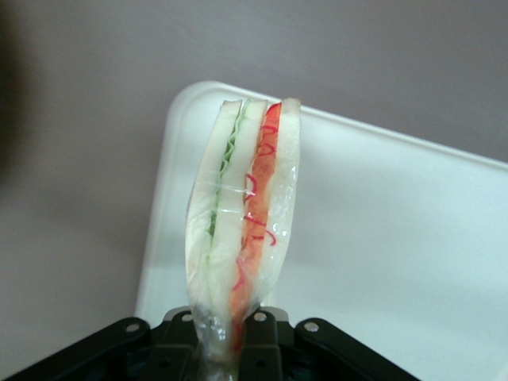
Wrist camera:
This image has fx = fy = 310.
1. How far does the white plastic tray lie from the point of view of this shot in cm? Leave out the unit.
27.0
